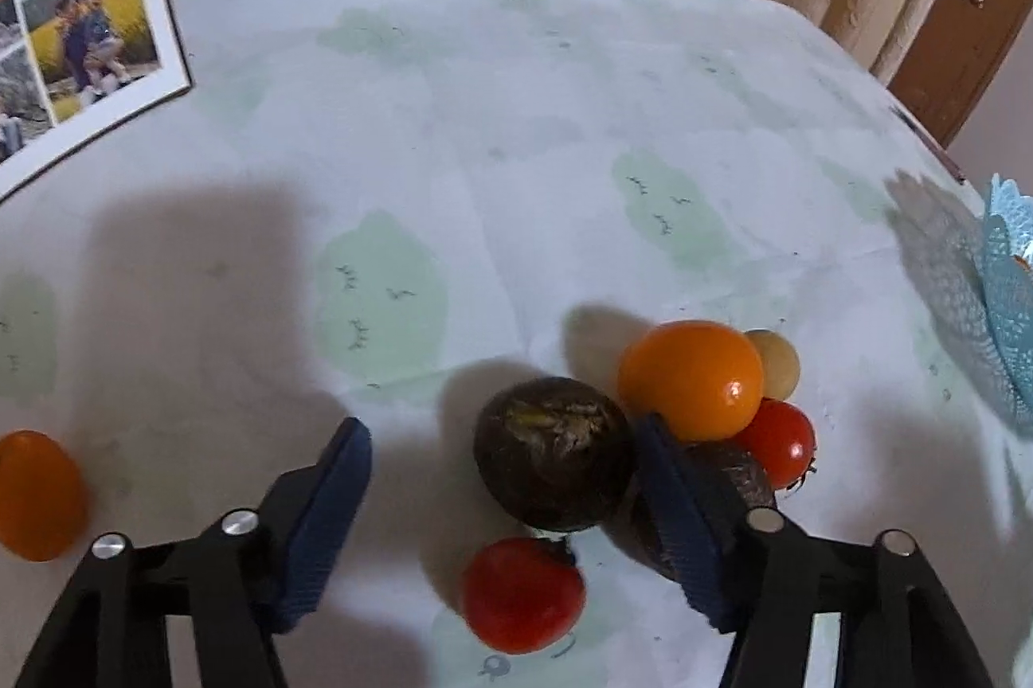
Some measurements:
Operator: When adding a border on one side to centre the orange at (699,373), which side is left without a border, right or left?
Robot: Left.
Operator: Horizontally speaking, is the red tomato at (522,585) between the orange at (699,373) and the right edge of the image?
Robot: No.
